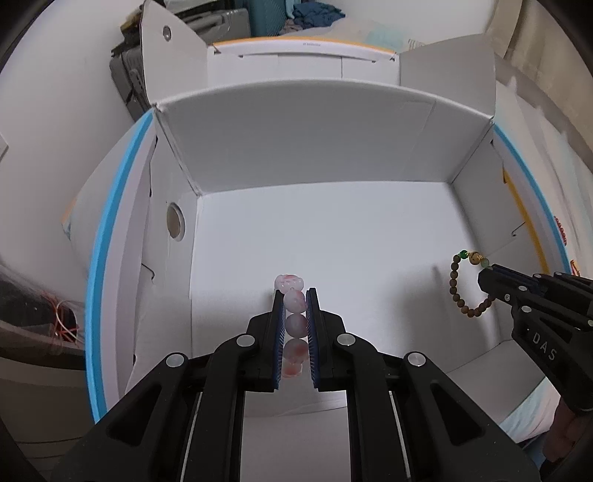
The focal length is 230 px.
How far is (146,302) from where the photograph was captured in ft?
0.37

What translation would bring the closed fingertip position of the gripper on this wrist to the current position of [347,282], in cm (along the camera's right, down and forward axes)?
(4.6, 0.0, 6.5)

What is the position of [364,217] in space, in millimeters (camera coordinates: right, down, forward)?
(70, -27, 224)

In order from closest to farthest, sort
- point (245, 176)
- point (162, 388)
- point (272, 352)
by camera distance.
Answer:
1. point (162, 388)
2. point (272, 352)
3. point (245, 176)

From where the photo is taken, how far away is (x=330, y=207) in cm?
22.8

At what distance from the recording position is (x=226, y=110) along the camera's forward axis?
146 millimetres

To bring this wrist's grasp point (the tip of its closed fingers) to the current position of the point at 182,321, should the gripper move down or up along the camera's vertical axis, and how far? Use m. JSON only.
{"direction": "down", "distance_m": 0.027}

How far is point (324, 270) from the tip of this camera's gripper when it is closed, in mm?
75

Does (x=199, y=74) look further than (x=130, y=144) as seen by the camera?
Yes

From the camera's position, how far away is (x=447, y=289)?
19.1cm

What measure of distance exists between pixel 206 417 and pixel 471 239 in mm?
299

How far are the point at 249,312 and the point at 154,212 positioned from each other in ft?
0.36

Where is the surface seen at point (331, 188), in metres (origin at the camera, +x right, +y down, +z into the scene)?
(0.039, -0.058, 0.237)

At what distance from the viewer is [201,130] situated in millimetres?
157

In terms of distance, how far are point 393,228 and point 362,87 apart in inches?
5.53

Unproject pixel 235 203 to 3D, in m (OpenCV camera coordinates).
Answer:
(-0.061, -0.041, 0.227)

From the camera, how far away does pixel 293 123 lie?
167 mm

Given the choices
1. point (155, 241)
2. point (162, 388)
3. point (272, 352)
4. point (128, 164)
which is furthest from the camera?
point (155, 241)

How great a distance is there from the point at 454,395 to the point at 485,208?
247mm

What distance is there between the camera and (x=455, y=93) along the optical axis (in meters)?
0.20

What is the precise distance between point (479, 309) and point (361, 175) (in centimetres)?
18.1

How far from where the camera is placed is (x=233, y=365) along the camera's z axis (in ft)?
0.21

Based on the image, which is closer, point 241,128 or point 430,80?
point 241,128

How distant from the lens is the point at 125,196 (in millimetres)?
101

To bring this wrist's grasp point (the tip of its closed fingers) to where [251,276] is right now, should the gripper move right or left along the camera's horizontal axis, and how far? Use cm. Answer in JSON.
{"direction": "left", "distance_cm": 3.8}

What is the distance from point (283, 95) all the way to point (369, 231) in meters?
0.15

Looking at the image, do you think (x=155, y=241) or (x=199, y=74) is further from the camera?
(x=199, y=74)
